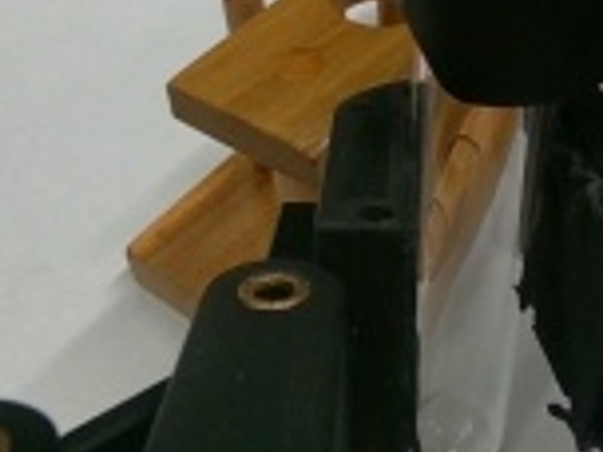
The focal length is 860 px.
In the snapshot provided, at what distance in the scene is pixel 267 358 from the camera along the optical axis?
66 millimetres

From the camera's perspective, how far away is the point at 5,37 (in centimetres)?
31.5

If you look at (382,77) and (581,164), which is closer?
(581,164)

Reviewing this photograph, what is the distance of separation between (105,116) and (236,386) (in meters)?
0.231

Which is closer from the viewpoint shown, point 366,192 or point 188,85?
point 366,192

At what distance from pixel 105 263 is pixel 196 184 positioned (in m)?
0.036

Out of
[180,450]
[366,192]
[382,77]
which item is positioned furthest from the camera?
[382,77]

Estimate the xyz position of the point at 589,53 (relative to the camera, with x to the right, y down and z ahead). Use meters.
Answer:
(0.022, -0.013, 0.064)

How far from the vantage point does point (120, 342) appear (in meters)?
0.227

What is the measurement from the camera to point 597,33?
6.2cm

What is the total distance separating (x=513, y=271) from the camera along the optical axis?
93mm

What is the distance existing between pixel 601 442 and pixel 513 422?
0.125 metres

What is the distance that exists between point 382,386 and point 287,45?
96 mm

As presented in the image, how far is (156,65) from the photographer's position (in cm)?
30.0

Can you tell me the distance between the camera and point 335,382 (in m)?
0.064

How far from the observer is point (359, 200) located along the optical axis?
0.263ft

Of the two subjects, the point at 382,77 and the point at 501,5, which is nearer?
the point at 501,5

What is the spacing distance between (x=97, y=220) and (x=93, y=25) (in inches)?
3.77

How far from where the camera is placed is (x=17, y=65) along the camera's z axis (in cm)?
30.5

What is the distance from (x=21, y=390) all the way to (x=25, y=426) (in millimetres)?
165

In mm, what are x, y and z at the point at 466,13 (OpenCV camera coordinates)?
(12, -16, 62)

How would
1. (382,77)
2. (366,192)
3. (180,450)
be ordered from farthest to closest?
(382,77), (366,192), (180,450)

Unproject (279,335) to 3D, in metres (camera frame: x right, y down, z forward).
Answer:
(-0.001, 0.008, 0.069)
